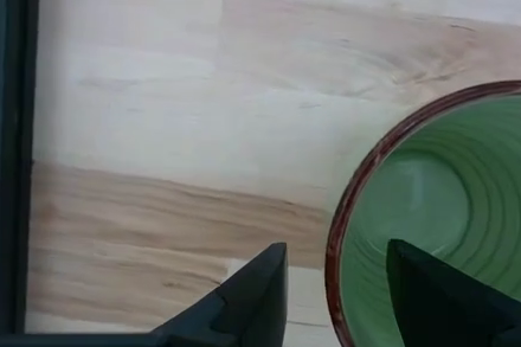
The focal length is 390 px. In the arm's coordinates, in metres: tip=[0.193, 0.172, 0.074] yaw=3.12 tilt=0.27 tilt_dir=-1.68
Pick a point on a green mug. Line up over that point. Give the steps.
Green mug: at (515, 179)
Where the gripper would land: (335, 257)
Offset right in the image ≈ 0.074 m
Offset up in the image ≈ 0.021 m
Image right, in the arm's axes = (cos(yaw), sin(yaw)) = (cos(3.12), sin(3.12)) = (-1.000, 0.022)
Image up, in the arm's axes = (-sin(yaw), cos(yaw)) = (-0.022, -1.000)
Move = offset right × image right + offset up × image up = 0.074 × (-1.000, 0.022) + 0.021 × (-0.022, -1.000) = (-0.074, -0.019) m
New position = tip + move = (0.193, 0.172) + (-0.074, -0.019) = (0.119, 0.153) m
Distance to move = √((-0.074)² + (-0.019)²) = 0.076 m
Lined up before the move (within 0.02 m)? 0.076 ≥ 0.02, so no
